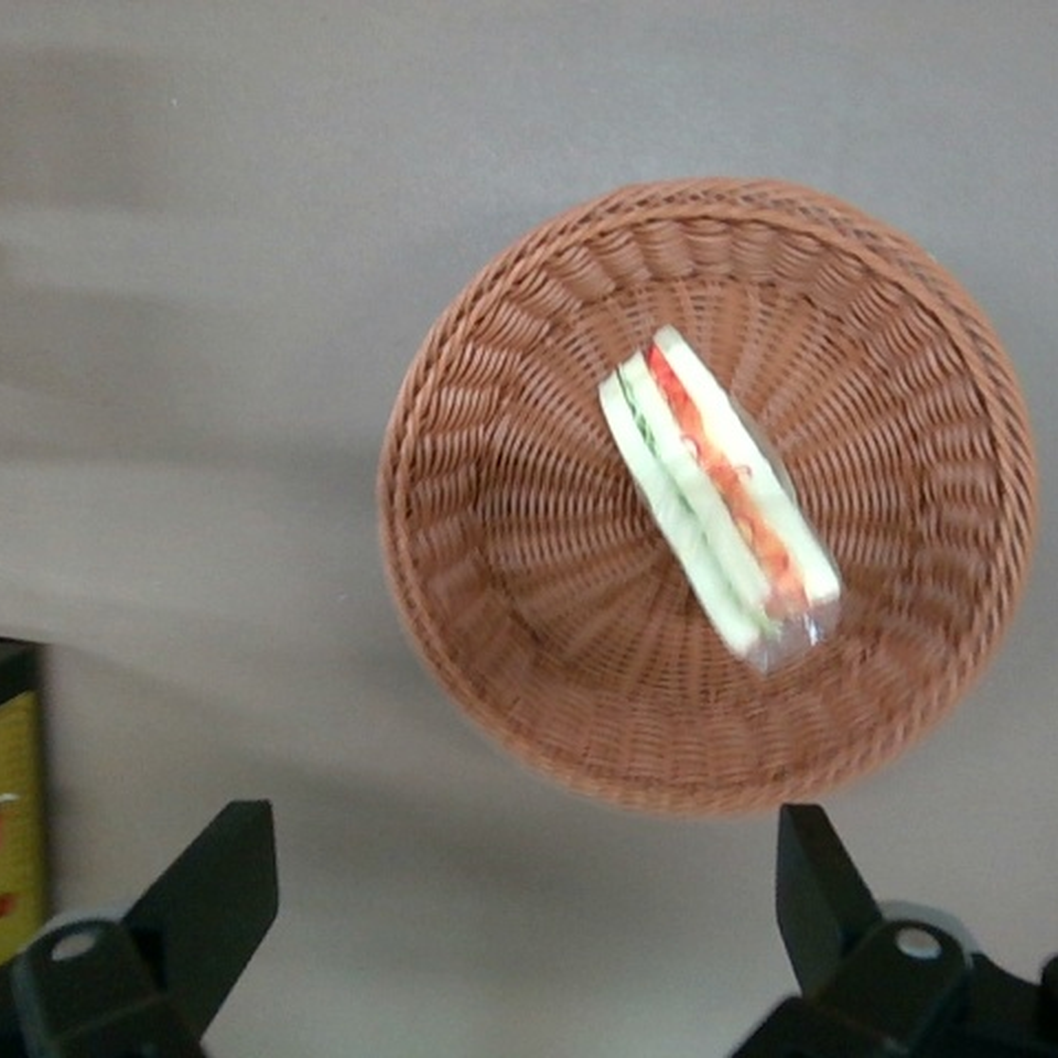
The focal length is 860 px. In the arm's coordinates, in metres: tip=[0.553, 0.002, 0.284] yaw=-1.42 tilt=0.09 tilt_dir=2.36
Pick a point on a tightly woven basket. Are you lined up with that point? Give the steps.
Tightly woven basket: pixel (538, 585)
Spot straight below the gripper: (606, 526)
Gap right in the image ~ -0.035 m
Gap up in the image ~ -0.031 m
Image right, in the arm's axes = (cos(yaw), sin(yaw)) = (cos(-1.42), sin(-1.42)) = (0.150, -0.989)
Image up, in the arm's axes = (-sin(yaw), cos(yaw)) = (0.989, 0.150)
Move = gap right * image right + gap up * image up = -0.035 * (0.150, -0.989) + (-0.031) * (0.989, 0.150) = (-0.036, 0.030) m
Goal = tip + move = (0.553, 0.002) + (-0.036, 0.030) = (0.517, 0.032) m
Distance to move = sqrt((-0.036)**2 + 0.030**2) = 0.047 m
Lined up (within 0.02 m)? 0.047 >= 0.02, so no
